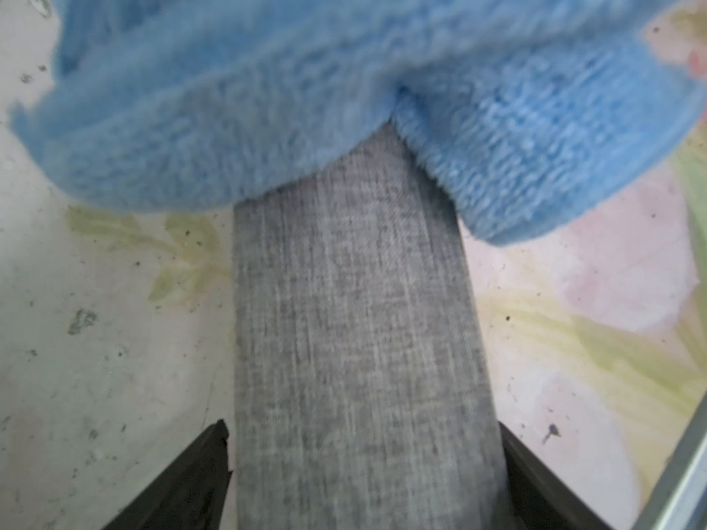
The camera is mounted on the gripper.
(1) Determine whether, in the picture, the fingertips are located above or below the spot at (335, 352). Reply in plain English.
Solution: The fingertips appear below the spot at (335, 352) in the picture.
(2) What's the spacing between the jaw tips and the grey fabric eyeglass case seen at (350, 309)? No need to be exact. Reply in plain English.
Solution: Approximately 50mm.
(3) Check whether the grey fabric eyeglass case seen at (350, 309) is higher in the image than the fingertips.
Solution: Yes.
